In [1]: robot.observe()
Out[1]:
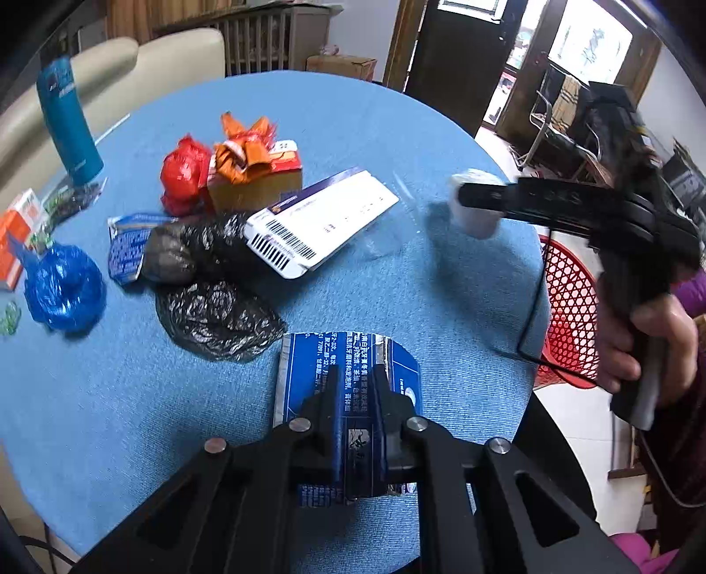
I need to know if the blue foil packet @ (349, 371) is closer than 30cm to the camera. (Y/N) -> Y
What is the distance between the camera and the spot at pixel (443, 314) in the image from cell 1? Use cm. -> around 17.8cm
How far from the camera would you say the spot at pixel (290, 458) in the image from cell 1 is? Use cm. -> around 6.5cm
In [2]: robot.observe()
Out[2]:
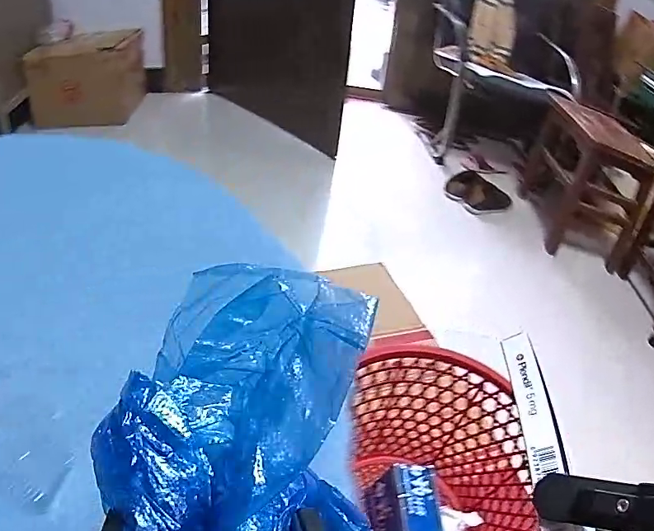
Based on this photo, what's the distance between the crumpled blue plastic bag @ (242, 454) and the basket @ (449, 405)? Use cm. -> around 39.6cm
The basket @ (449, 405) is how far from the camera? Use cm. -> around 47.0cm
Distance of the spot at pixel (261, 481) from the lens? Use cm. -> around 10.5cm
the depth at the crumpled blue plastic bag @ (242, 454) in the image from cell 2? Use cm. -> around 11.0cm
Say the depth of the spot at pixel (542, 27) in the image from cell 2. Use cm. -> around 218.3cm
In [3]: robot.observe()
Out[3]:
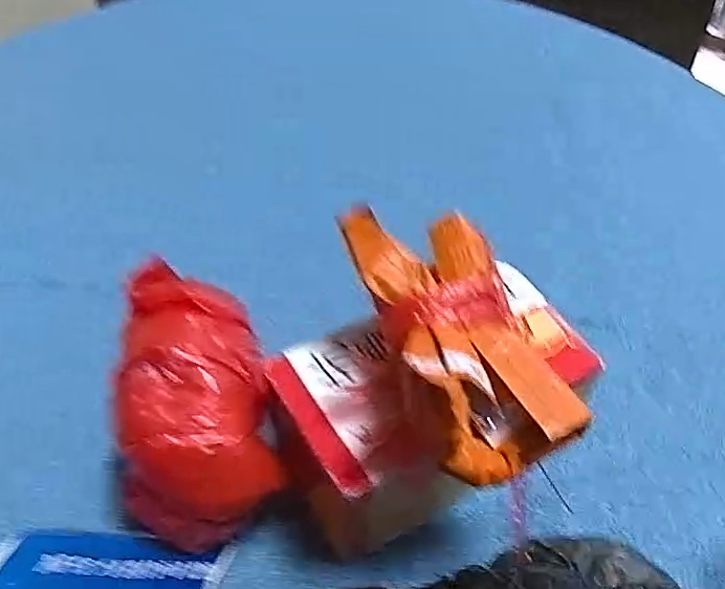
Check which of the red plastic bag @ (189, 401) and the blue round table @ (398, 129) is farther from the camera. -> the blue round table
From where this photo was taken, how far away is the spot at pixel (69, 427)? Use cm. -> around 21.5cm
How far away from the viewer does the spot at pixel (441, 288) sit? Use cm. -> around 14.7cm
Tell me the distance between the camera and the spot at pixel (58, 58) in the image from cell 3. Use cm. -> around 47.8cm
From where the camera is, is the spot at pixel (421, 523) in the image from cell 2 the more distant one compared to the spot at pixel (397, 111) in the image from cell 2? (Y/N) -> N
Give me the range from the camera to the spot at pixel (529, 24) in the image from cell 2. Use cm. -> around 216.9cm
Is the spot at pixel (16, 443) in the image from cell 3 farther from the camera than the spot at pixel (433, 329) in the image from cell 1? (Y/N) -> Y
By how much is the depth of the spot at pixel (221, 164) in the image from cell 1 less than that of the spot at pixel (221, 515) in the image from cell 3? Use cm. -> 3.4cm
